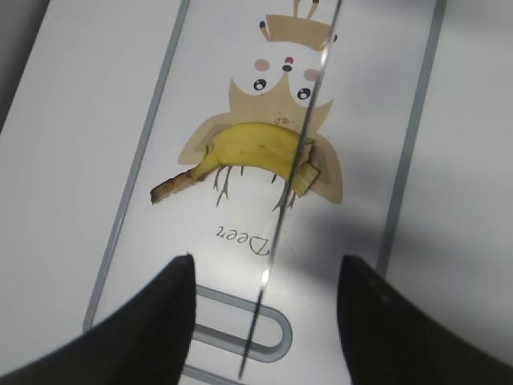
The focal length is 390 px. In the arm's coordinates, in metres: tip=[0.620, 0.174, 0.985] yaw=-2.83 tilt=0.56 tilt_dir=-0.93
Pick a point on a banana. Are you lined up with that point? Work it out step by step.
Banana: pixel (264, 146)
Where the gripper would land: (312, 265)
Offset right in the picture ~ -0.032 m
Offset up in the picture ~ 0.088 m
Picture right, in the arm's axes = (cos(yaw), sin(yaw)) = (cos(-2.83), sin(-2.83)) = (-0.952, -0.307)
Picture up, in the arm's axes = (-sin(yaw), cos(yaw)) = (0.307, -0.952)
Move = offset right * picture right + offset up * picture up = -0.032 * (-0.952, -0.307) + 0.088 * (0.307, -0.952) = (0.057, -0.074) m
Goal = tip + move = (0.620, 0.174) + (0.057, -0.074) = (0.677, 0.100) m
Distance to move = sqrt(0.057**2 + (-0.074)**2) = 0.093 m
Lined up (within 0.02 m)? 0.093 >= 0.02, so no
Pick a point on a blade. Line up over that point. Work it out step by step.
Blade: pixel (326, 51)
Where the gripper would land: (312, 265)
Offset right in the picture ~ 0.014 m
Offset up in the picture ~ 0.175 m
Picture right, in the arm's axes = (cos(yaw), sin(yaw)) = (cos(-2.83), sin(-2.83)) = (-0.952, -0.307)
Picture up, in the arm's axes = (-sin(yaw), cos(yaw)) = (0.307, -0.952)
Move = offset right * picture right + offset up * picture up = 0.014 * (-0.952, -0.307) + 0.175 * (0.307, -0.952) = (0.040, -0.171) m
Goal = tip + move = (0.620, 0.174) + (0.040, -0.171) = (0.660, 0.003) m
Distance to move = sqrt(0.040**2 + (-0.171)**2) = 0.176 m
Lined up already (within 0.02 m)? 0.176 >= 0.02, so no
